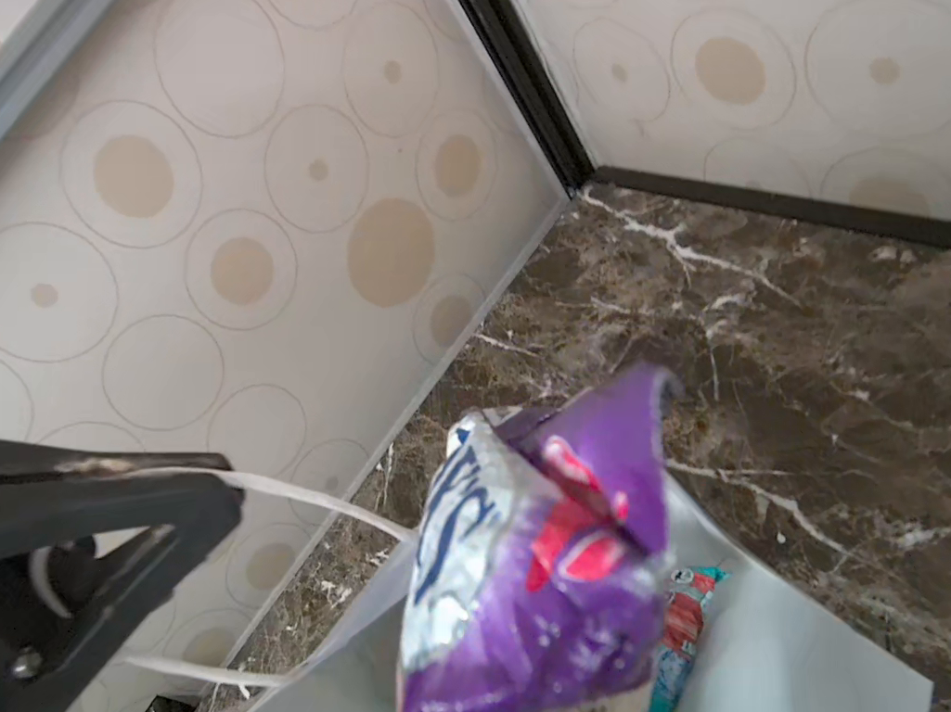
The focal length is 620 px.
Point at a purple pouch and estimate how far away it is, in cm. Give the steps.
Pixel: (541, 555)
Edges: (410, 585), (662, 608)
Apparent size = sqrt((662 - 410)**2 + (608 - 585)**2) = 253 px
True size ~ 3.2 cm
Depth = focal length * true size / apparent size = 620 * 3.2 / 253 = 7.8 cm
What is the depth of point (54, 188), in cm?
47.0
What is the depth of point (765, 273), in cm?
49.5
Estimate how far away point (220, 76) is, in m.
0.50
